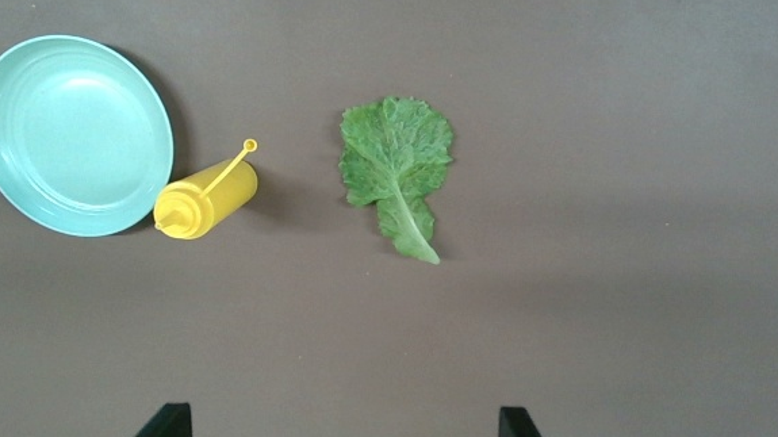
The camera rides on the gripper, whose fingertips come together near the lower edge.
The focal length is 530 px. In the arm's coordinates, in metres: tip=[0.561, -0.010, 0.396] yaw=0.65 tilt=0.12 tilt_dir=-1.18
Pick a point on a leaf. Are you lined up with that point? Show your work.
Leaf: at (395, 158)
Spot straight below the gripper: (381, 200)
Gap right in the picture ≈ 0.014 m
Gap up in the picture ≈ 0.042 m
Picture right, in the arm's axes = (cos(yaw), sin(yaw)) = (cos(0.65), sin(0.65)) = (0.796, 0.605)
Picture up, in the arm's axes = (-sin(yaw), cos(yaw)) = (-0.605, 0.796)
Move = gap right × picture right + gap up × picture up = 0.014 × (0.796, 0.605) + 0.042 × (-0.605, 0.796) = (-0.014, 0.042) m
Goal = tip + move = (0.561, -0.010) + (-0.014, 0.042) = (0.547, 0.032) m
Distance to move = √((-0.014)² + 0.042²) = 0.044 m
Lined up (within 0.02 m)? 0.044 ≥ 0.02, so no
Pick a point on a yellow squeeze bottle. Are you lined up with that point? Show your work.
Yellow squeeze bottle: at (196, 202)
Spot straight below the gripper: (381, 200)
Gap right in the picture ≈ -0.139 m
Gap up in the picture ≈ 0.024 m
Picture right, in the arm's axes = (cos(yaw), sin(yaw)) = (cos(0.65), sin(0.65)) = (0.796, 0.605)
Picture up, in the arm's axes = (-sin(yaw), cos(yaw)) = (-0.605, 0.796)
Move = gap right × picture right + gap up × picture up = -0.139 × (0.796, 0.605) + 0.024 × (-0.605, 0.796) = (-0.125, -0.065) m
Goal = tip + move = (0.561, -0.010) + (-0.125, -0.065) = (0.436, -0.075) m
Distance to move = √((-0.125)² + (-0.065)²) = 0.141 m
Lined up (within 0.02 m)? 0.141 ≥ 0.02, so no
